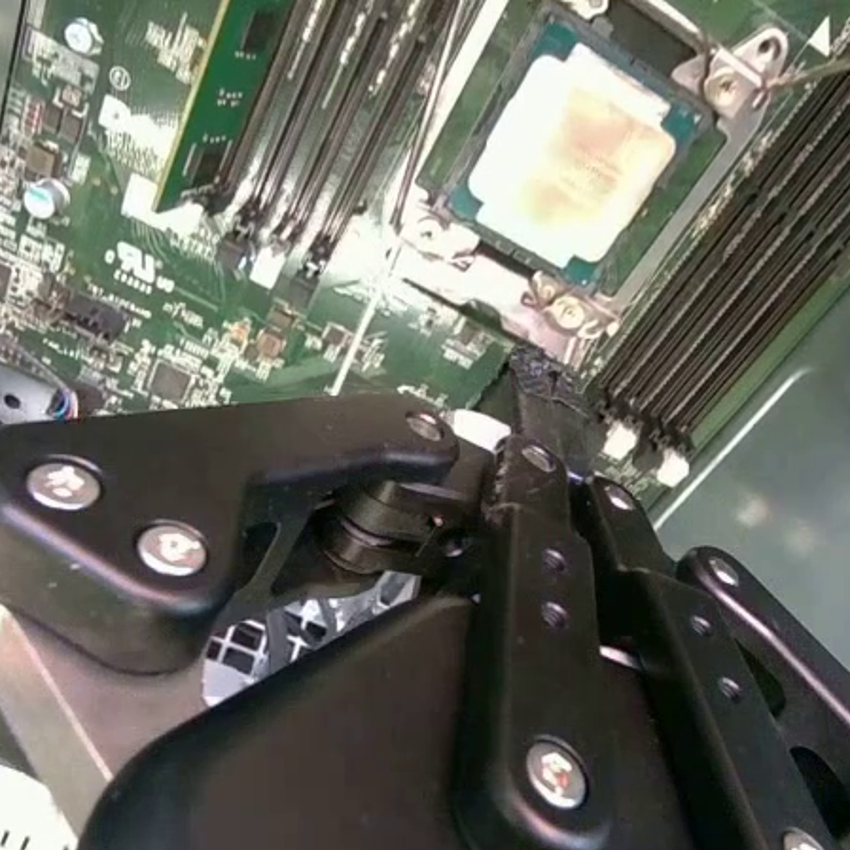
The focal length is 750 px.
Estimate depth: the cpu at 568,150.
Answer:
~191 millimeters
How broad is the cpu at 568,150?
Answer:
~43 millimeters
